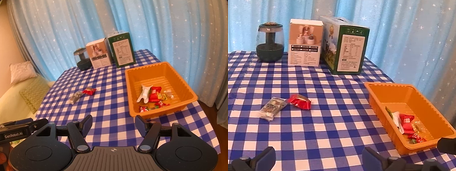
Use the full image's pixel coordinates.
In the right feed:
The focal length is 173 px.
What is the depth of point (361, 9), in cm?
77.7
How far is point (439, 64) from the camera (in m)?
0.95
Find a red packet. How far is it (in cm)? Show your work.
Position in the image: (300, 101)
Opposite edges: (290, 96), (310, 107)
Span in the image = √((310 - 290)² + (107 - 96)²) = 23 px
Physical span ≈ 6.5 cm
Depth = focal length × physical span / span in the image = 173 × 6.5 / 23 = 48.9 cm
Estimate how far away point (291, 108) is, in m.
0.48
